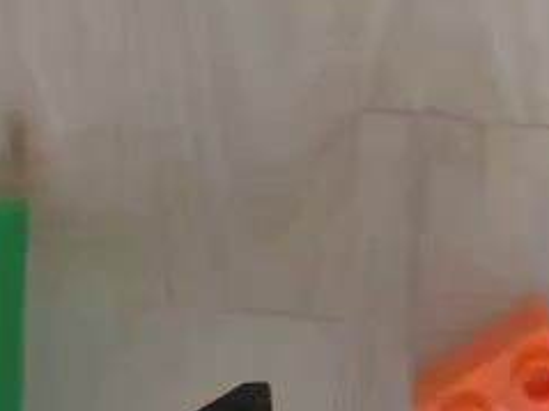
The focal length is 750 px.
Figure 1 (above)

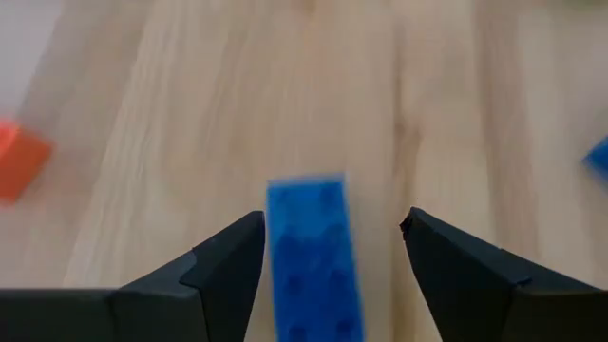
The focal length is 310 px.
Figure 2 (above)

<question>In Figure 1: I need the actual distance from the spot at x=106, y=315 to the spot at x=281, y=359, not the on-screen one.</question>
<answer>Straight line: 0.037 meters.</answer>
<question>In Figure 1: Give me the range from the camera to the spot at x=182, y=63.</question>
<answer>Maybe 0.152 meters.</answer>
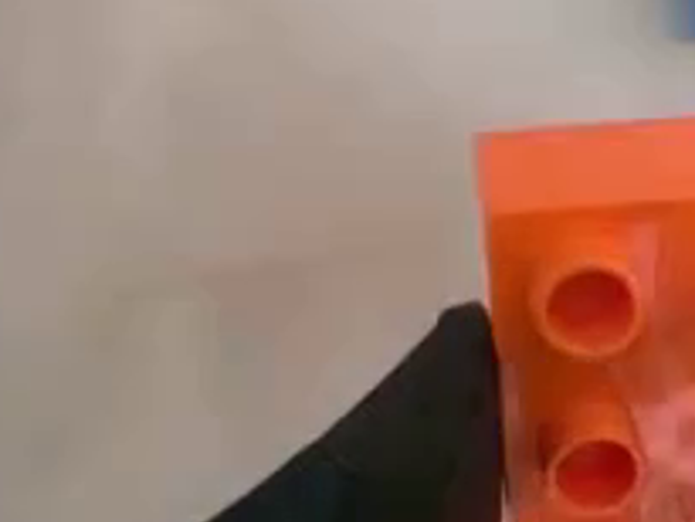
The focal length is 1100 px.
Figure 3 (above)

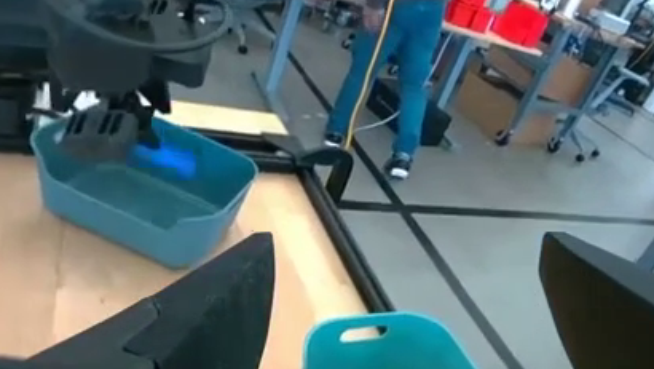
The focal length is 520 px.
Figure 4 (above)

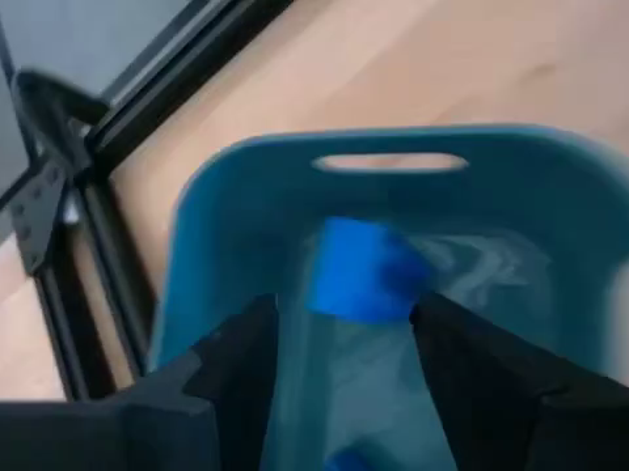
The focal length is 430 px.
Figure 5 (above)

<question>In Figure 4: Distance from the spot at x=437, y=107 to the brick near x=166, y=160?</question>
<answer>They're about 2.717 meters apart.</answer>
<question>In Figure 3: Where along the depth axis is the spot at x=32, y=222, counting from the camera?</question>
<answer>Looks like 0.182 meters.</answer>
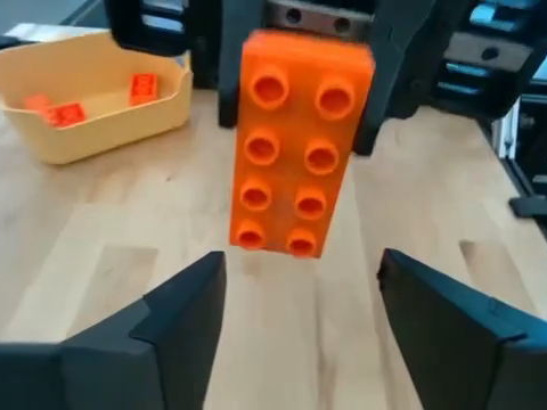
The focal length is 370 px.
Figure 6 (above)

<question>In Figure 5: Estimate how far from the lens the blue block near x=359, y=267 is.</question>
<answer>0.131 meters from the camera.</answer>
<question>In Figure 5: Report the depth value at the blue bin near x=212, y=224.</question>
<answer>Close to 0.157 meters.</answer>
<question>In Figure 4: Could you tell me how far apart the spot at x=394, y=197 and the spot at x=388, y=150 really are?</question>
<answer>Looks like 0.485 meters.</answer>
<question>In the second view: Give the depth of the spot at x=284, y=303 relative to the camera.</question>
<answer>The camera is 0.112 meters from the spot at x=284, y=303.</answer>
